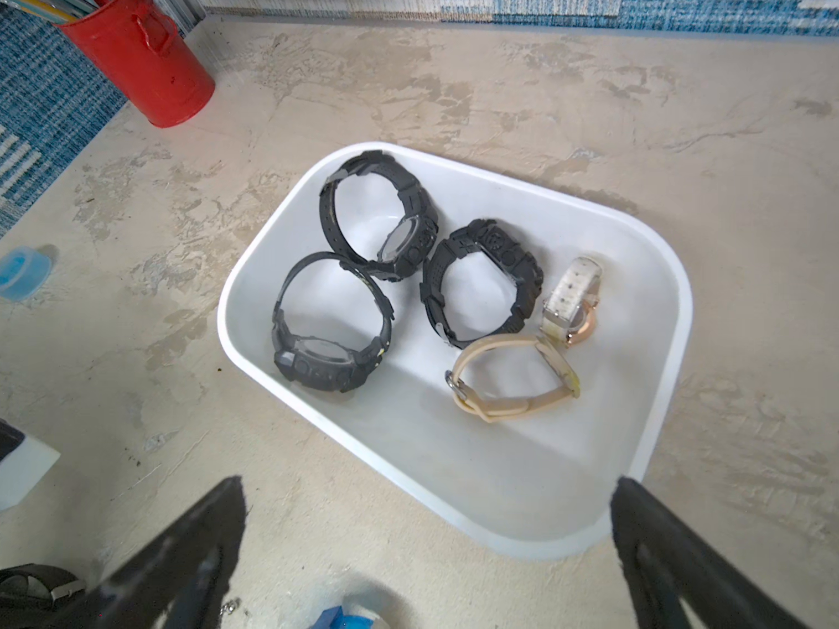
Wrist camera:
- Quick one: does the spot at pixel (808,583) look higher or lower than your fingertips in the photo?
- Lower
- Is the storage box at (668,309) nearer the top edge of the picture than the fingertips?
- Yes
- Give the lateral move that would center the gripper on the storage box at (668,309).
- 116 mm right
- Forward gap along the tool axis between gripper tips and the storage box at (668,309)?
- Approx. 98 mm
